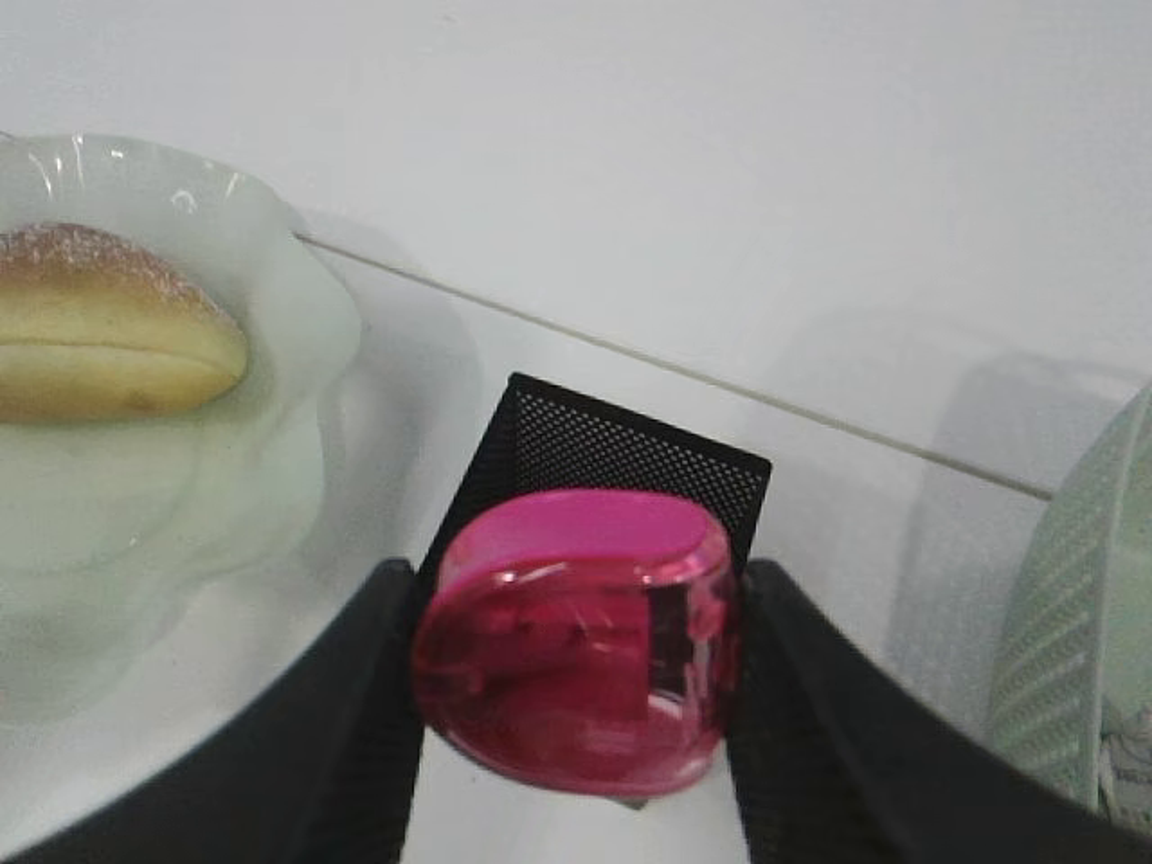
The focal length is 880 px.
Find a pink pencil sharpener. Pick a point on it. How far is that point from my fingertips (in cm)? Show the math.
Where the fingertips would meet: pixel (571, 582), depth ≈ 12.1 cm
Pink pencil sharpener: pixel (573, 656), depth ≈ 10.7 cm
Ahead = object depth - fingertip depth = 10.7 - 12.1 = -1.4 cm
Right of the fingertips ≈ 0.0 cm
Down from the fingertips ≈ 0.6 cm
Distance = √(ahead² + right² + down²) = √((-1.4)² + 0.0² + 0.6²) = 1.5 cm
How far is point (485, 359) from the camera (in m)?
0.36
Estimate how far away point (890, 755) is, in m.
0.07
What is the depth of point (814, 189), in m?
0.42
